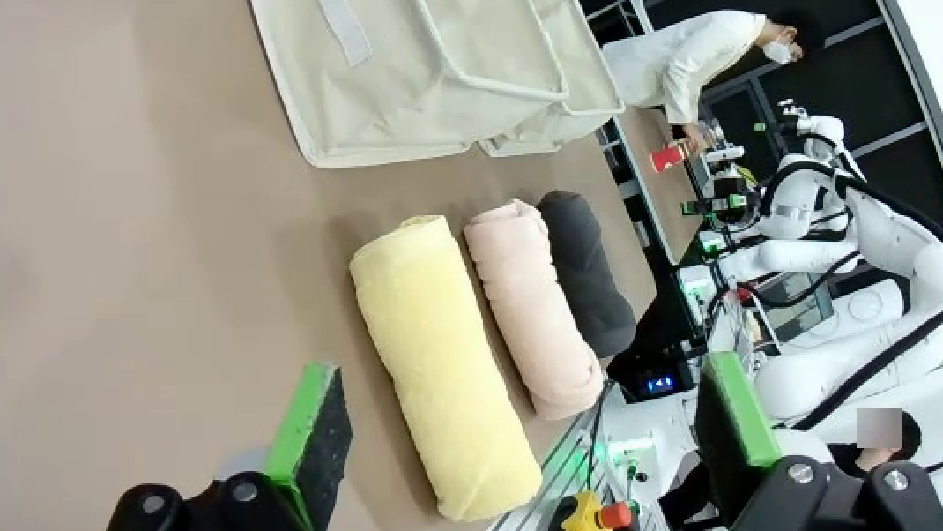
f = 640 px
Prompt: i need the depth for the yellow towel
I need it in m. Answer in a sentence.
Response: Judging by eye, the yellow towel is 0.423m from the camera.

Prompt: What would you say the width of the yellow towel is? I need it in m. Tell me briefly.
Response: The breadth of the yellow towel is about 0.075m.

